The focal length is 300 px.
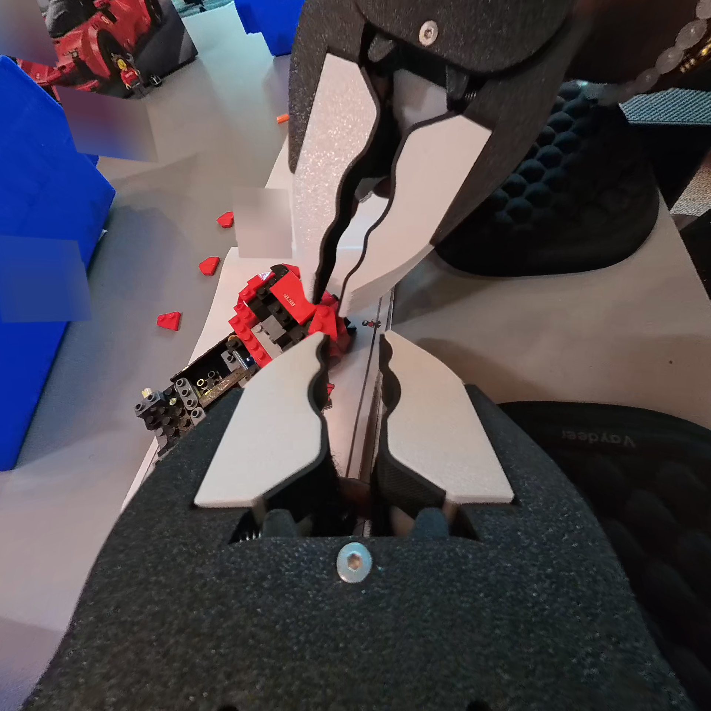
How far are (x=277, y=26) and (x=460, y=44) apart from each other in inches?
16.20

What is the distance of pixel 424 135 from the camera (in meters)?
0.108

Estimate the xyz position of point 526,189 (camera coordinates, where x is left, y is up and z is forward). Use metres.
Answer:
(-0.103, 0.101, 0.180)

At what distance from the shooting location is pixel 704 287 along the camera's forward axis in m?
0.157

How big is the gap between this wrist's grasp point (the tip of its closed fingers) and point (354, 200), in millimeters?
76

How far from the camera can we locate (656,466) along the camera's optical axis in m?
0.110

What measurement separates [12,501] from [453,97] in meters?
0.308

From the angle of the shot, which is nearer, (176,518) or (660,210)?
(176,518)

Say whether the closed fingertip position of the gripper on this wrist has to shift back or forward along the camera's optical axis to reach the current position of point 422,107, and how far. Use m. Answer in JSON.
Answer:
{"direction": "back", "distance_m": 0.025}

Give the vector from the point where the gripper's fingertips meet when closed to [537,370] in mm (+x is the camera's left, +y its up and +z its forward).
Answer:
(-93, -16, 8)

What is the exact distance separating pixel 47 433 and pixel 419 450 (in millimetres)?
253

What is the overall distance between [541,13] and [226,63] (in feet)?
1.631

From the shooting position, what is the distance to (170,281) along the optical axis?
0.781 feet

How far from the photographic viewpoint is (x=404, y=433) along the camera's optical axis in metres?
0.078

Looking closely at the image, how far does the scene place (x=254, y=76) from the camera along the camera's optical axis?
0.375m

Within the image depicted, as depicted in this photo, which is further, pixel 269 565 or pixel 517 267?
pixel 517 267

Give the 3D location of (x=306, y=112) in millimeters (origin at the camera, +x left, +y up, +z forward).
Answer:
(19, 95, 116)

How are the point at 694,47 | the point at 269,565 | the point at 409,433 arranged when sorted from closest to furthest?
1. the point at 269,565
2. the point at 409,433
3. the point at 694,47

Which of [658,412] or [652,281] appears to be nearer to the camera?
[658,412]

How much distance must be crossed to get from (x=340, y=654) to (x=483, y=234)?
0.623 feet

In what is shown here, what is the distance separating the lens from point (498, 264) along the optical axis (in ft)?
0.571

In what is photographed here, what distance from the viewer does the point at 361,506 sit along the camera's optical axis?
113mm

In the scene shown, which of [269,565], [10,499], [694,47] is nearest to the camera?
[269,565]

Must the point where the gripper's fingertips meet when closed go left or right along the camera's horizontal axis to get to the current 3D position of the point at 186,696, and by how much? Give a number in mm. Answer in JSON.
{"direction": "left", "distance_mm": 21}

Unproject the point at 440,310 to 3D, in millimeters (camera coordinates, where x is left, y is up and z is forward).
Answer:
(-51, 27, 178)

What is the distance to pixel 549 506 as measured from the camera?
0.200 feet

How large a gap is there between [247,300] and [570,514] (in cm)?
16.9
